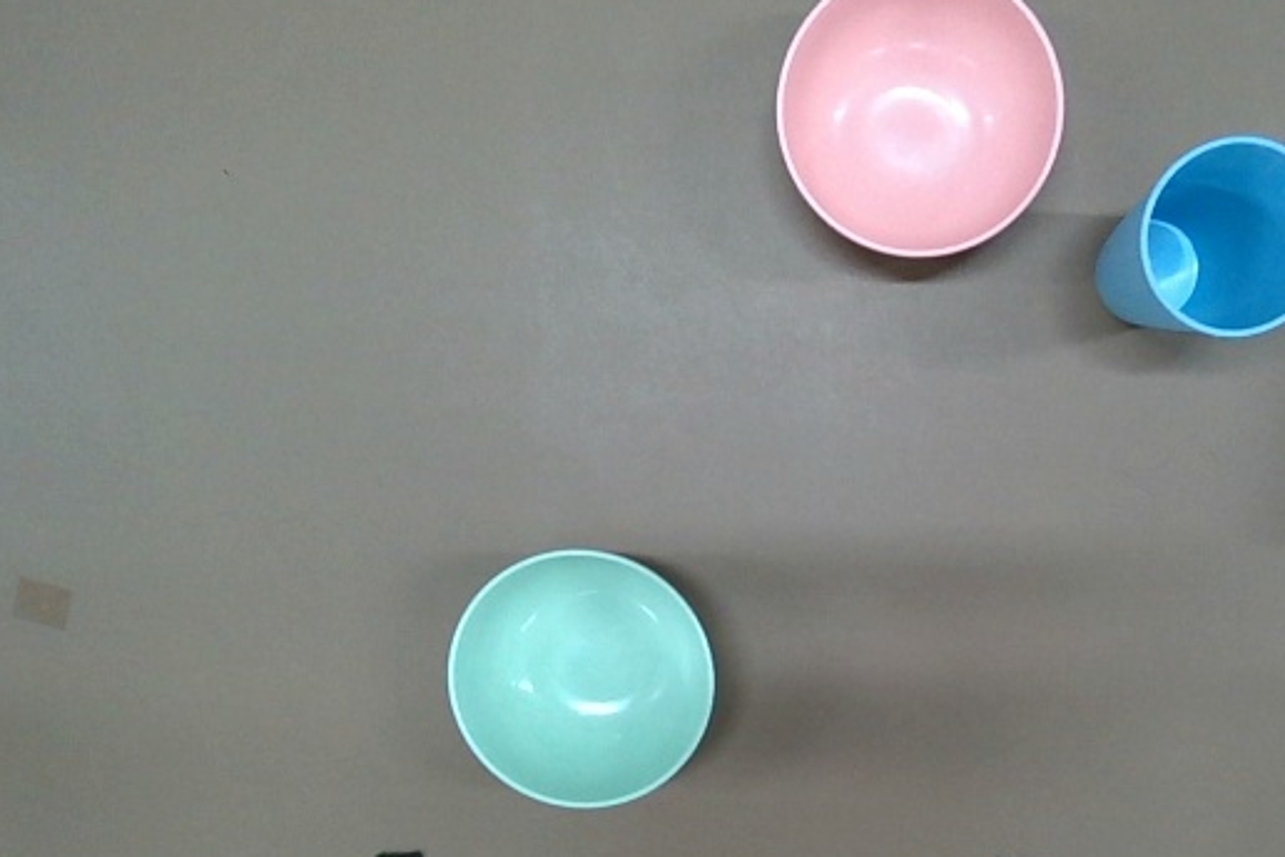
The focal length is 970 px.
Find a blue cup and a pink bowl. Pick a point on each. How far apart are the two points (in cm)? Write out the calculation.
Blue cup: pixel (1223, 240), depth ≈ 47.9 cm
Pink bowl: pixel (917, 105), depth ≈ 48.9 cm
Offset in the image plane ≈ 16.8 cm
Depth offset = 48.9 − 47.9 = 1.0 cm
Distance = √(offset in the image plane² + depth offset²) = √(16.8² + 1.0²) = 16.8 cm
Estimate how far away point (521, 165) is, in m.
0.508
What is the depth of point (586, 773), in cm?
51.0
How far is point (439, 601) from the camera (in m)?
0.537
